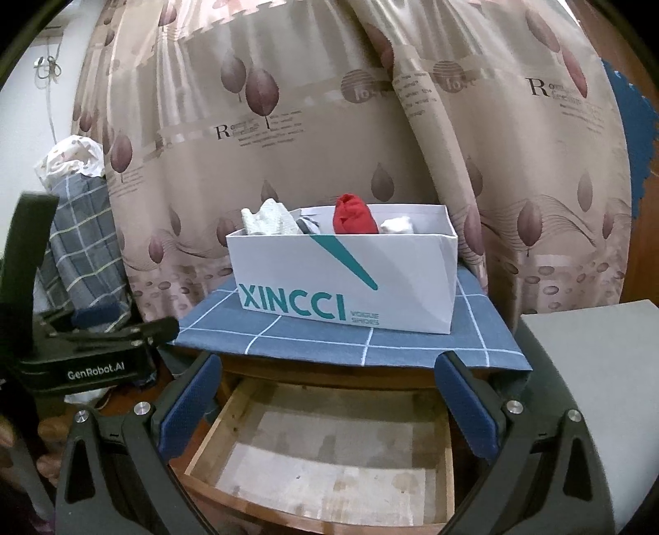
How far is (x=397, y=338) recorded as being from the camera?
10.39 inches

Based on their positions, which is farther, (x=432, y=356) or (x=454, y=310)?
(x=454, y=310)

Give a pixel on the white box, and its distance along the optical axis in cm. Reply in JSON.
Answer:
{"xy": [342, 280], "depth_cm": 27.8}

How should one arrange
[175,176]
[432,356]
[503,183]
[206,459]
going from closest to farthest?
[432,356] → [206,459] → [503,183] → [175,176]

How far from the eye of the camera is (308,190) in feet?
1.948

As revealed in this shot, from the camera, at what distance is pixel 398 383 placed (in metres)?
0.287

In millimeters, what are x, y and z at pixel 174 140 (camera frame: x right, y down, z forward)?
(-419, -379, 522)

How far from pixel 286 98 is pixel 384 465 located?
0.747 m

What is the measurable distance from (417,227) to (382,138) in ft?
0.700

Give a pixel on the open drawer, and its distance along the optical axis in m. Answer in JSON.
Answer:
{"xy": [330, 449], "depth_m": 0.353}

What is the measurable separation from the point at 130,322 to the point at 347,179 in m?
0.920

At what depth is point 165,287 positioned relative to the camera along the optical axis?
2.263ft

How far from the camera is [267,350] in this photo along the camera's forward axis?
0.261m

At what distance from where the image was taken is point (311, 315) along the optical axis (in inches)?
12.56

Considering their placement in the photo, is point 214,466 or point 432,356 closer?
point 432,356

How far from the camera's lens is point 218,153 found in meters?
0.570

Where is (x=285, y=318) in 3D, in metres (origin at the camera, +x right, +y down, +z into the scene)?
(-0.058, 0.051, 0.333)

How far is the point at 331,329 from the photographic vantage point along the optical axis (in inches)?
11.66

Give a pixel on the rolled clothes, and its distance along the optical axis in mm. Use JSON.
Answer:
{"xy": [353, 215], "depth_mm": 314}

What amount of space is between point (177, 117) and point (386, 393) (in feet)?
2.777
